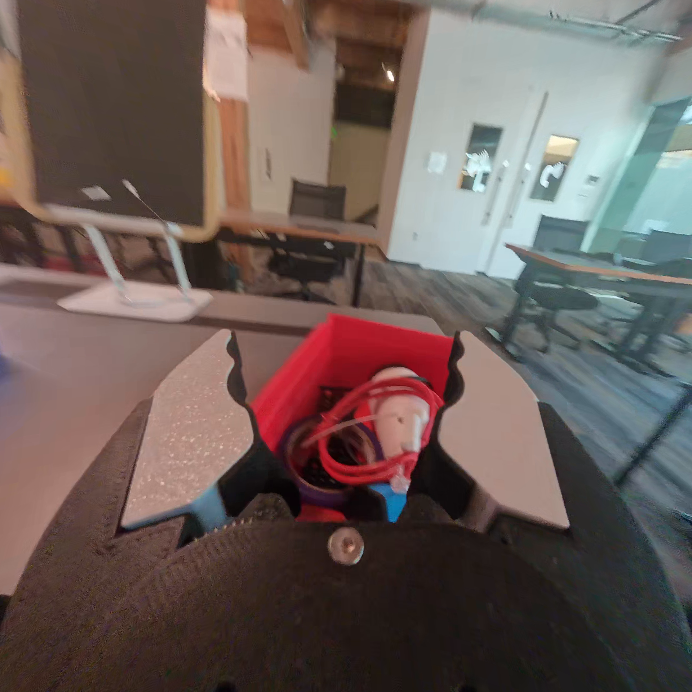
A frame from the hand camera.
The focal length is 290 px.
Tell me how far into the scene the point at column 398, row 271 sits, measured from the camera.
4312 millimetres
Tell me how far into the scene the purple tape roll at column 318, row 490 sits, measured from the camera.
228 millimetres
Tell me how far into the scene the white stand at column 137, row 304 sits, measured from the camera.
578 millimetres
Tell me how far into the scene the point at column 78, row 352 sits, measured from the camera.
425 millimetres
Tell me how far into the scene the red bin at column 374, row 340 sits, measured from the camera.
405 millimetres
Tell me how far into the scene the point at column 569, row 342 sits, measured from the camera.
2656 millimetres
